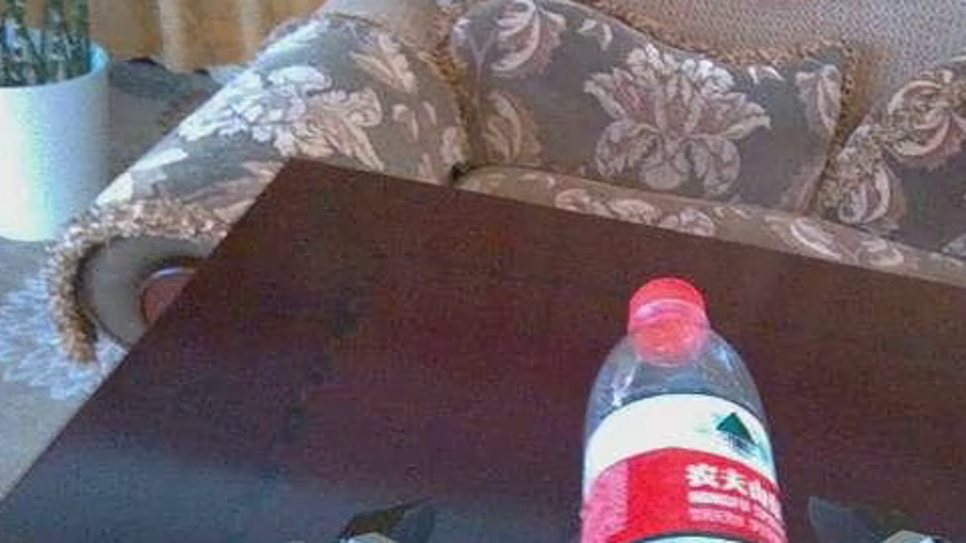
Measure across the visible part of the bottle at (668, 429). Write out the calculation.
True span ~ 6.1 cm
Endpoints: (584, 431), (767, 428)
Apparent span = sqrt((767 - 584)**2 + (431 - 428)**2) = 183 px
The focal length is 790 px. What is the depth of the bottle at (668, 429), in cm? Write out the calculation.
Distance = focal length * true span / apparent span = 790 * 6.1 / 183 = 26.3 cm
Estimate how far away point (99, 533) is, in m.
0.254
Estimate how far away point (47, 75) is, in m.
1.508
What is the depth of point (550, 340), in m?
0.363
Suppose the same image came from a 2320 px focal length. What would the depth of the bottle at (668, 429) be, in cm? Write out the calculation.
Distance = focal length * true span / apparent span = 2320 * 6.1 / 183 = 77.3 cm
